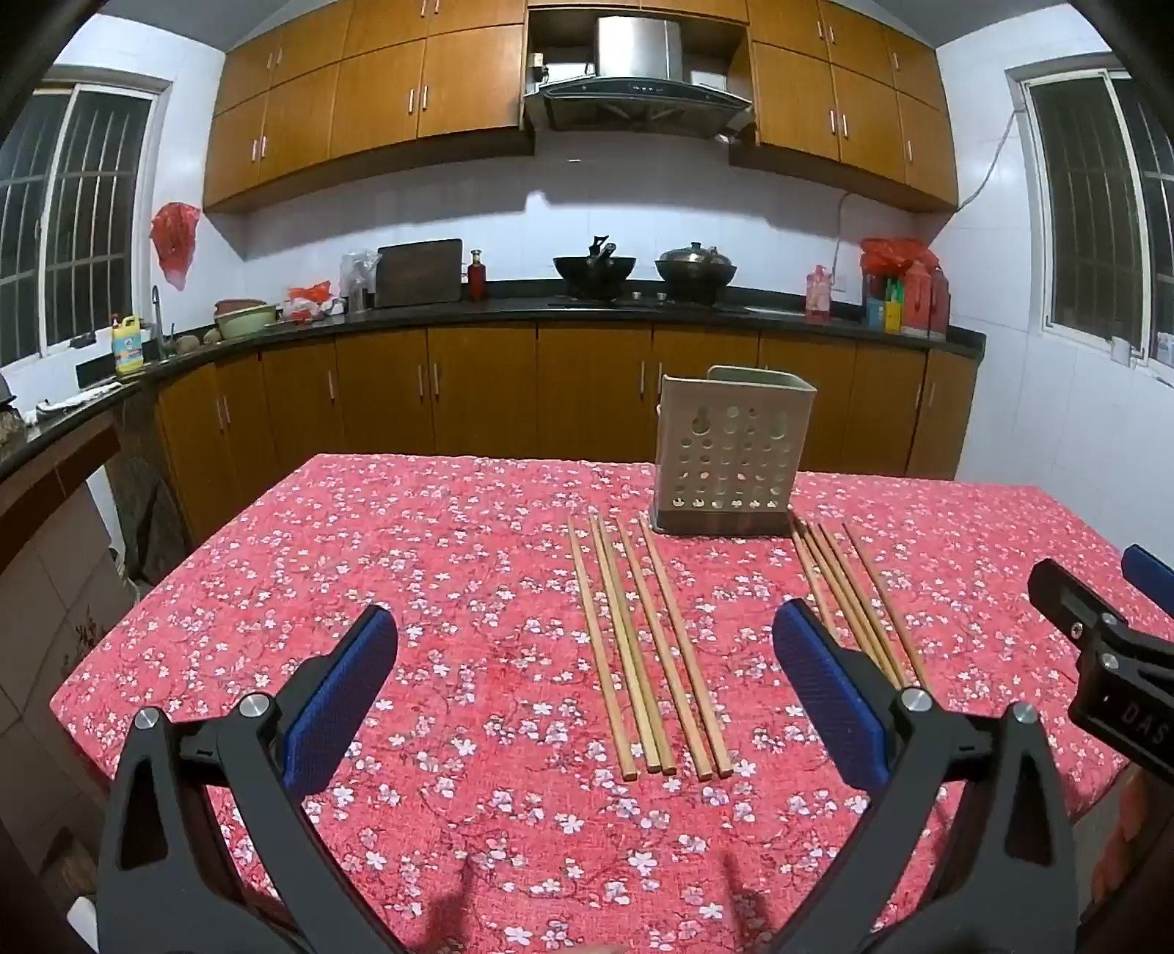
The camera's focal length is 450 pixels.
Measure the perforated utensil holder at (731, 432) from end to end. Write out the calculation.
Actual size ≈ 15.7 cm
Opposite edges: (728, 535), (739, 367)
Size in pixels = √((739 − 728)² + (535 − 367)²) = 168 px
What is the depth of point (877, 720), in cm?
6.0
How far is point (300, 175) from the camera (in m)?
1.364
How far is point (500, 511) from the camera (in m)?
0.442
